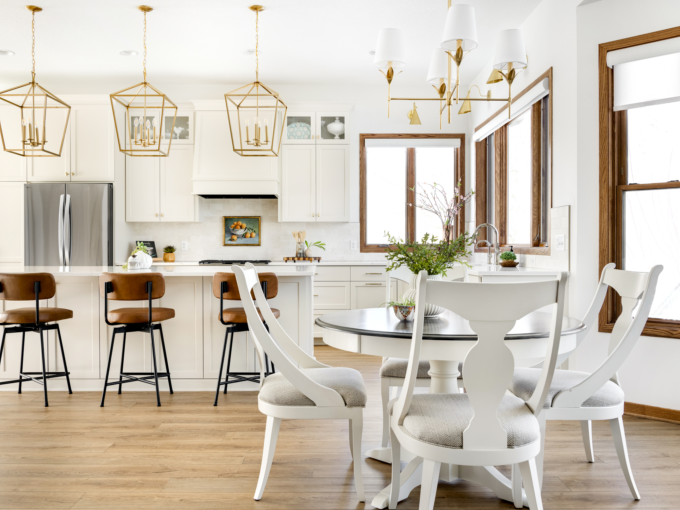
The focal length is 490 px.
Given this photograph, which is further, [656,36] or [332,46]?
[332,46]

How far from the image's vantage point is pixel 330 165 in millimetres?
5413

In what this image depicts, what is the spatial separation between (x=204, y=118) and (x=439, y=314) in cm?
413

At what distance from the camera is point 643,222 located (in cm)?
303

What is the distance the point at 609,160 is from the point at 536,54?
3.85ft

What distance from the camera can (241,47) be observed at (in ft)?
14.7

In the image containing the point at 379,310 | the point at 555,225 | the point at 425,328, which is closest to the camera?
the point at 425,328

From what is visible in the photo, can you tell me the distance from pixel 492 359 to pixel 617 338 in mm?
1074

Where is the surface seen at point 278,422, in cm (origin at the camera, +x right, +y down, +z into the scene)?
(-24, 66, 190)

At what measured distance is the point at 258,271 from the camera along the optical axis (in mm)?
3312

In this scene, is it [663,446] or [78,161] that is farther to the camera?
[78,161]

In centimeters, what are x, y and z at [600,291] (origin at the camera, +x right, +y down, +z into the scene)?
(109, 15, 207)

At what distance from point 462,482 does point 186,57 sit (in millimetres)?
4390

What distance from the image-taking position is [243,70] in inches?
201

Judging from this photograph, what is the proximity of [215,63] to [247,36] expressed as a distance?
81 cm

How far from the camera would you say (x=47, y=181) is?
5162 mm

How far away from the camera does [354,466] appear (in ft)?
6.26

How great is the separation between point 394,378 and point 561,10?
2787 mm

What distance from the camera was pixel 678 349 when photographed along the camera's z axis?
2.84 meters

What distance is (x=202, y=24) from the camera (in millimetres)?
3963

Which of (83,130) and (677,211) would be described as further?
(83,130)

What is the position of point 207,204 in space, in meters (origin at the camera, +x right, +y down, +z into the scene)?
(-1.56, -0.60, 5.70)

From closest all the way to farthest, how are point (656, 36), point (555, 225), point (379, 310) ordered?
1. point (379, 310)
2. point (656, 36)
3. point (555, 225)
